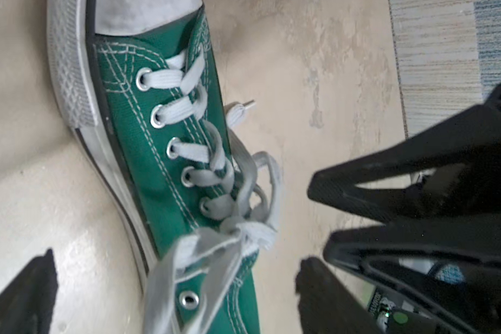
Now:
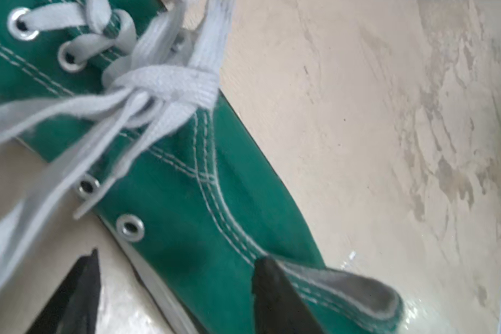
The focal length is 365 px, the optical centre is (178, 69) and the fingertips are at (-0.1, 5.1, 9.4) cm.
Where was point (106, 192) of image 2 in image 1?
[192, 276]
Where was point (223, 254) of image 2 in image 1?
[229, 332]
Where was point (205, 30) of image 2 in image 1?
[276, 198]
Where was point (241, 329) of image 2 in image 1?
out of view
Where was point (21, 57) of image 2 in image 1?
[166, 169]
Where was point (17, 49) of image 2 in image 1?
[166, 163]
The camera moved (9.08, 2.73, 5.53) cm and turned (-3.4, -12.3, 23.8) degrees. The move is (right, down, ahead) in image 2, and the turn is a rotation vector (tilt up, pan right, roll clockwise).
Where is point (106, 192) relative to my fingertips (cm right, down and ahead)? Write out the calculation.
Same point in image 1: (192, 276)
Lens distortion: small
Corrected for the turn = (192, 276) rotated by (3.4, 12.3, -23.8) degrees = (350, 220)
Parallax in x = 350 − 106 = 244 px
Pixels from centre = 350 − 178 = 172 px
Depth = (focal length × move right − pixels from centre × move ahead) ÷ parallax = (365 × 9.08 − 172 × 5.53) ÷ 244 = (3314.2 − 951.16) ÷ 244 = 2363.04 ÷ 244 = 9.7 cm
Right of the camera ≈ -1.9 cm
Down from the camera ≈ 3.1 cm
From the fingertips = (right, down, depth) − fingertips = (-1.9, 3.1, 9.7) − (-0.1, 5.1, 9.4) = (-1.8, -2.0, 0.3) cm
Would closing now pinch that exact spot? maybe
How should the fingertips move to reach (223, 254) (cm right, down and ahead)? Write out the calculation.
Same point in image 1: (229, 332)
Lens distortion: small
Corrected for the turn = (229, 332) rotated by (3.4, 12.3, -23.8) degrees = (412, 261)
Parallax in x = 412 − 223 = 189 px
Pixels from centre = 412 − 178 = 234 px
Depth = (focal length × move right − pixels from centre × move ahead) ÷ parallax = (365 × 9.08 − 234 × 5.53) ÷ 189 = (3314.2 − 1294.02) ÷ 189 = 2020.18 ÷ 189 = 10.7 cm
Right of the camera ≈ 1.3 cm
Down from the camera ≈ 5.1 cm
From the fingertips = (right, down, depth) − fingertips = (1.3, 5.1, 10.7) − (-0.1, 5.1, 9.4) = (1.4, 0.0, 1.3) cm
Would closing now pinch that exact spot? maybe
